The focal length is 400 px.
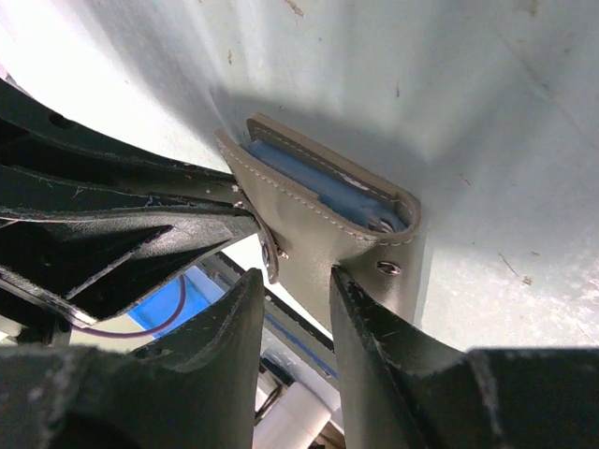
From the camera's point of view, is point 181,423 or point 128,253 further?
point 128,253

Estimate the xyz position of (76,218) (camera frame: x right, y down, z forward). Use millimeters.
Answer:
(-73, -2, 130)

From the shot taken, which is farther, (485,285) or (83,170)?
(83,170)

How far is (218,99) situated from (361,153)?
0.064 metres

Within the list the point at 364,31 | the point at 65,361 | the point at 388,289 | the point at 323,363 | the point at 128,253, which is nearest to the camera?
the point at 65,361

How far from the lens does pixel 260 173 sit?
132 millimetres

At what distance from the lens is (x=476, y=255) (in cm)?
10.2

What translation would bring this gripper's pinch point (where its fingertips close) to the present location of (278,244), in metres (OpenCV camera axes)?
(-0.008, -0.010, 0.015)

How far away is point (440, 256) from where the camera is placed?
0.377ft

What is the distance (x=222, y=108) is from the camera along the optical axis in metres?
0.147

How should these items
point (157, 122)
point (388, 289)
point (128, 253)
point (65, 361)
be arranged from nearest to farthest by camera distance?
point (65, 361) < point (388, 289) < point (128, 253) < point (157, 122)

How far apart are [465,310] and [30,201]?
0.461 feet

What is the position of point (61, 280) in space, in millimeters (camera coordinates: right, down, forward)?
(-91, 21, 151)

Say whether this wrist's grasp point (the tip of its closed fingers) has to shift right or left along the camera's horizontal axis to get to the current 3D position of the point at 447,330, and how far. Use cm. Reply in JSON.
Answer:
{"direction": "right", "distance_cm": 5.5}

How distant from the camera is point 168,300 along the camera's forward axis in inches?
24.57

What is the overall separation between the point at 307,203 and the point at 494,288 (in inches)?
2.23

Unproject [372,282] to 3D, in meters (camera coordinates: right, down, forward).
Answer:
(0.024, 0.019, 0.129)

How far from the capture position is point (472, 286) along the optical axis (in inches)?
4.47

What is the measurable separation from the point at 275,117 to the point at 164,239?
69mm

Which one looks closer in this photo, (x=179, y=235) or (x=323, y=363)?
(x=179, y=235)

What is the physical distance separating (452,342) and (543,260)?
2.89 inches

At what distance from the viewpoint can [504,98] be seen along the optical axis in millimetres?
67

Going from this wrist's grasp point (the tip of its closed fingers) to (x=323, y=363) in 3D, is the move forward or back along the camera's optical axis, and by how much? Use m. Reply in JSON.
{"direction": "forward", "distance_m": 0.201}

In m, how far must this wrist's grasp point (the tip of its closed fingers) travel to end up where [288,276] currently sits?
0.032

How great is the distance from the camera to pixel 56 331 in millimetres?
159

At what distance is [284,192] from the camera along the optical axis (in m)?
0.128

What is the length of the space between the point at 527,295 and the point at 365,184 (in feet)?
0.161
